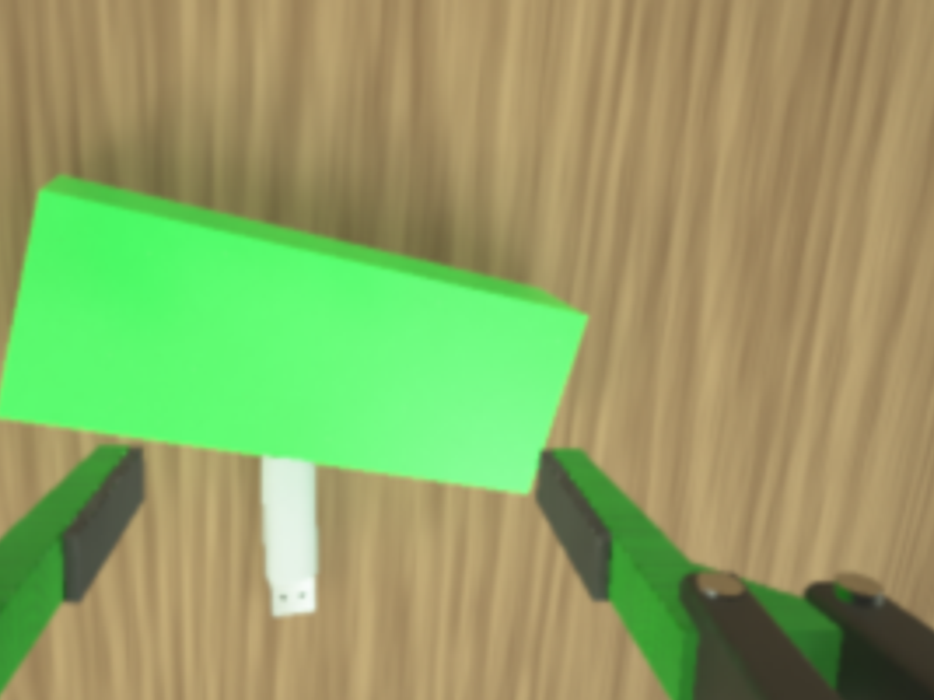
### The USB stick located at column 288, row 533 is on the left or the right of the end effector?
left

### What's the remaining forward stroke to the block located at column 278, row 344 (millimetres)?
52 mm

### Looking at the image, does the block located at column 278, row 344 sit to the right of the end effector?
no

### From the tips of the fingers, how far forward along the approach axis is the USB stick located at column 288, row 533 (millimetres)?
76 mm

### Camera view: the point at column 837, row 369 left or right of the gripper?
right

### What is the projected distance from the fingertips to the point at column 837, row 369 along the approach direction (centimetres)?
12.1 cm

